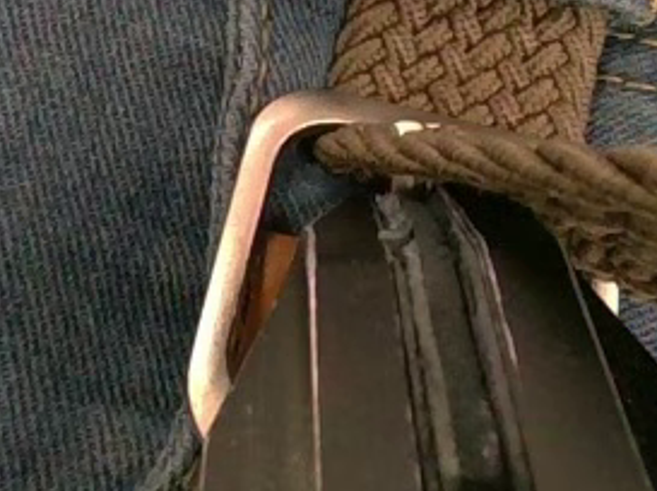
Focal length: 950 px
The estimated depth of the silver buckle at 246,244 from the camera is 9.2 centimeters.
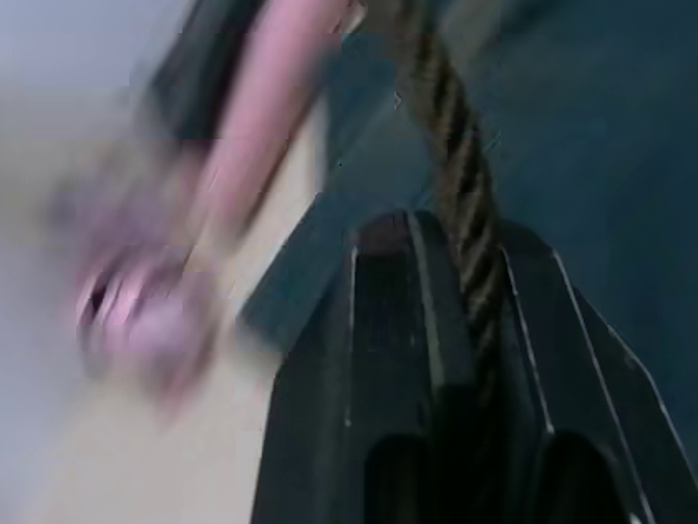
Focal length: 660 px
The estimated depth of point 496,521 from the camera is 6.4 centimeters.
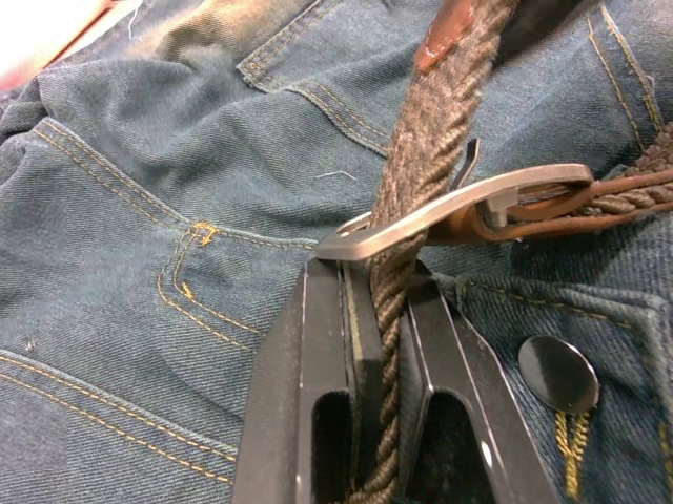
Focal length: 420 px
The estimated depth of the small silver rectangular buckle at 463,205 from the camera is 6.7 centimeters.
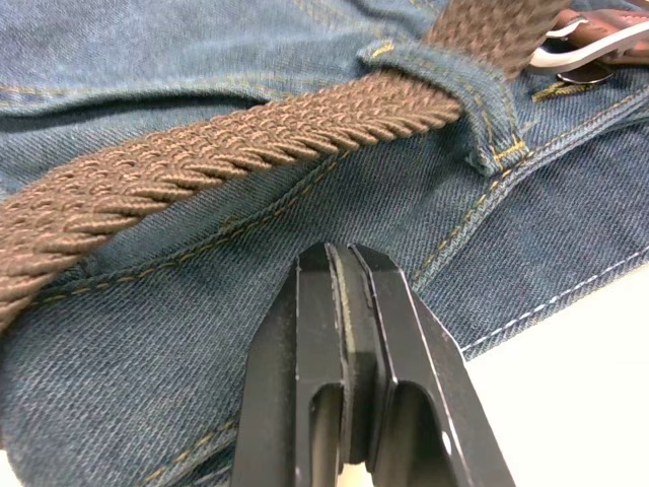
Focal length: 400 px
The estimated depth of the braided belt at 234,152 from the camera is 7.9 centimeters.
